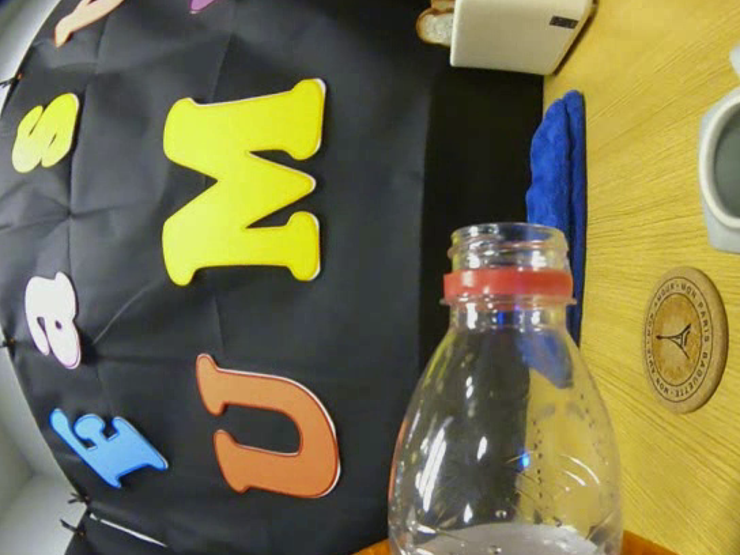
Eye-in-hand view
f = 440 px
Comparing pixel (595, 474) with pixel (423, 75), the object at greater depth is pixel (423, 75).
Looking through the camera, pixel (302, 448) is about 68.8 cm away.
The photo places pixel (338, 329) at a depth of 64.5 cm.
Weighing pixel (332, 49) against pixel (686, 45) for camera distance, the nearer is pixel (686, 45).
Pixel (388, 423) sits 63.7 cm from the camera.
